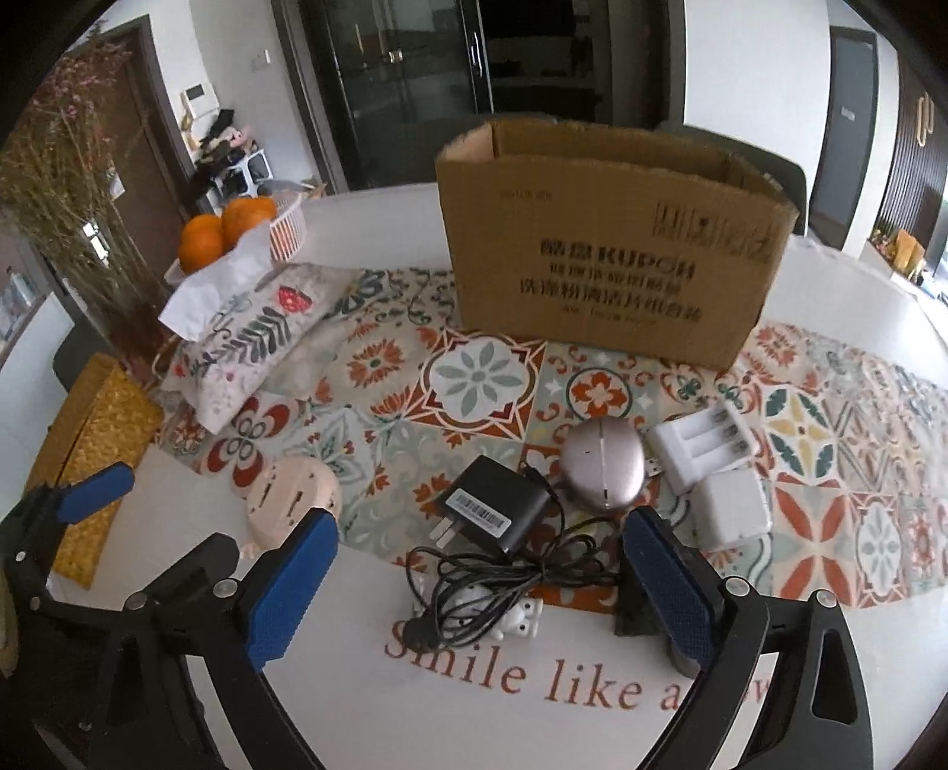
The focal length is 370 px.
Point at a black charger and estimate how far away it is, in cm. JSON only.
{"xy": [494, 504], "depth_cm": 18.7}
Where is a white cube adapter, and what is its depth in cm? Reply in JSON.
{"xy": [734, 510], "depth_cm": 16.5}
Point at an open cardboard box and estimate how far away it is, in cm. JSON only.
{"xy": [604, 261], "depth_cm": 22.2}
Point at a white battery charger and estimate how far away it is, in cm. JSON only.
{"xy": [701, 442], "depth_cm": 21.4}
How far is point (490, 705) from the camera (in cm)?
14.8
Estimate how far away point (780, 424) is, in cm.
21.8
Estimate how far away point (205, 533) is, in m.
0.223
